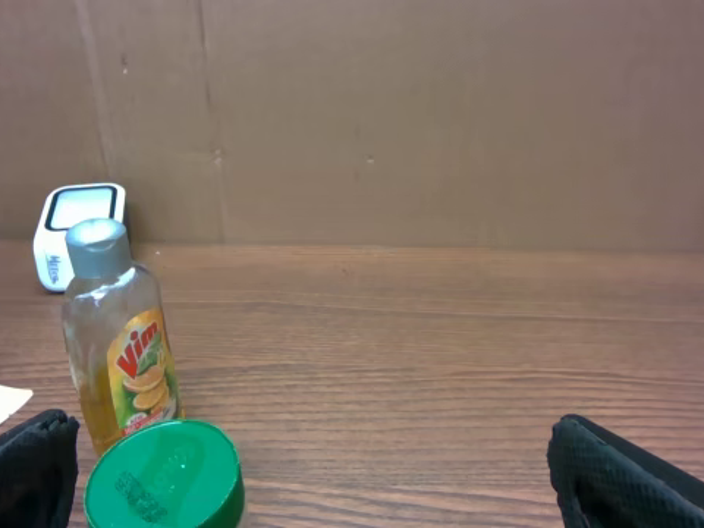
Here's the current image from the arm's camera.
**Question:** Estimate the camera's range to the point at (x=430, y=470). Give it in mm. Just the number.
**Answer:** 314

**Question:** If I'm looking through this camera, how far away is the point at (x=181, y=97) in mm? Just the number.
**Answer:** 557

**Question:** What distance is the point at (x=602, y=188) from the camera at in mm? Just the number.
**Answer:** 596

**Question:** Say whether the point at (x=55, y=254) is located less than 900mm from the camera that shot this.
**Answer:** yep

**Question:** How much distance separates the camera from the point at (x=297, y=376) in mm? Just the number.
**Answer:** 393

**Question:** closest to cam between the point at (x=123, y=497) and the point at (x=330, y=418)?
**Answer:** point at (x=123, y=497)

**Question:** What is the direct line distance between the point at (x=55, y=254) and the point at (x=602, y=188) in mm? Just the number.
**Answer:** 634

